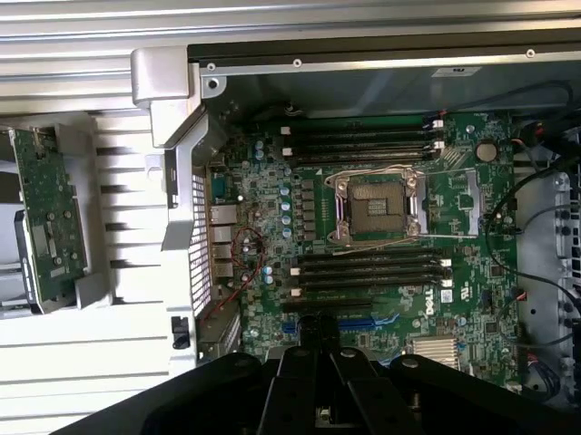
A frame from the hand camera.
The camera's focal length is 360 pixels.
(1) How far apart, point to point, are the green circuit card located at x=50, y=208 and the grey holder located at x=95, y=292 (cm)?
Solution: about 9.4cm
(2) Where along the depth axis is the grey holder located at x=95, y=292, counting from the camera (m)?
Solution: about 0.357m
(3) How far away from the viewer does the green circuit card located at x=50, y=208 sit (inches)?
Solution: about 12.5in
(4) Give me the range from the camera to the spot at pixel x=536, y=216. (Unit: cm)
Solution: about 35.7cm
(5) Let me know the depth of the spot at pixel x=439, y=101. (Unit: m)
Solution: about 0.316m
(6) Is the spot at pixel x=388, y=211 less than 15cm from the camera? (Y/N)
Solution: N
